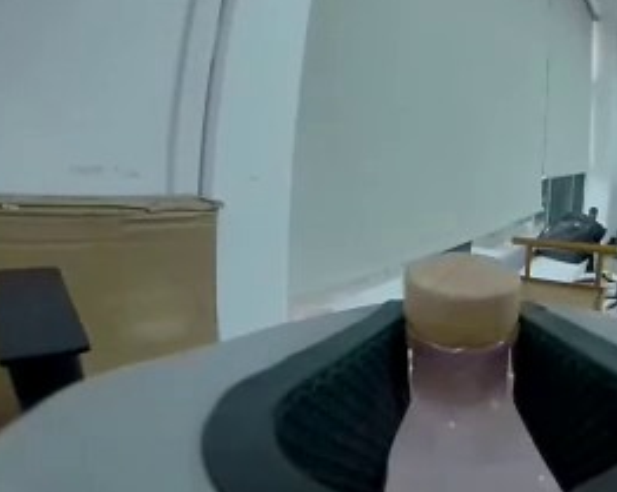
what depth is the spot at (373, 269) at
Somewhere near 0.858 meters.

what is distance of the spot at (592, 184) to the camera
The depth is 2.664 meters.

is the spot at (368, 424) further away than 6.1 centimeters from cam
Yes

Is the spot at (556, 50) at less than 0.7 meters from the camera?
No

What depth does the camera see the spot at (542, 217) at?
Looks like 2.049 meters.

